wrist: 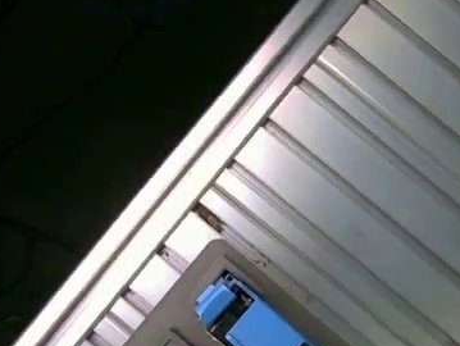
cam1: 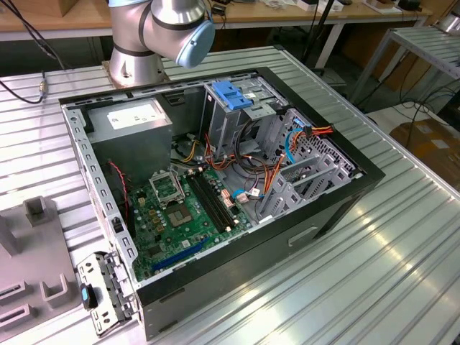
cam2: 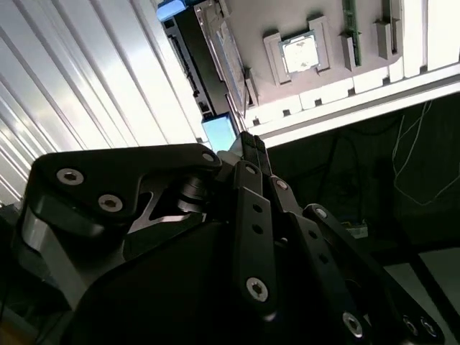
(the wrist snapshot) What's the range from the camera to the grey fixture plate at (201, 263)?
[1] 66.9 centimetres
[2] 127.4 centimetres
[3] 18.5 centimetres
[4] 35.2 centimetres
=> [4] 35.2 centimetres
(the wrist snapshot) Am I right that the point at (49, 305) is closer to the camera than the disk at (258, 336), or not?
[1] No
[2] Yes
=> [1] No
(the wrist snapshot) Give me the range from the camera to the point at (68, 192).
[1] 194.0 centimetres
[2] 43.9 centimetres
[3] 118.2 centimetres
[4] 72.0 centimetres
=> [3] 118.2 centimetres
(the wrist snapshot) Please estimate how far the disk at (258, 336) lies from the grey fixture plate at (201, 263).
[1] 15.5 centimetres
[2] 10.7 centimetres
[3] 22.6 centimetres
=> [1] 15.5 centimetres
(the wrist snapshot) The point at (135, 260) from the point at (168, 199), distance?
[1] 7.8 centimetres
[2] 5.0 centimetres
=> [2] 5.0 centimetres
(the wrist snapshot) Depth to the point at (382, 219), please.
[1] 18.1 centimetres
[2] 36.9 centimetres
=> [2] 36.9 centimetres
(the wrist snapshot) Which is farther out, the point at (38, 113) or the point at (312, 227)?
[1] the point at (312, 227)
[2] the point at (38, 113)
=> [2] the point at (38, 113)
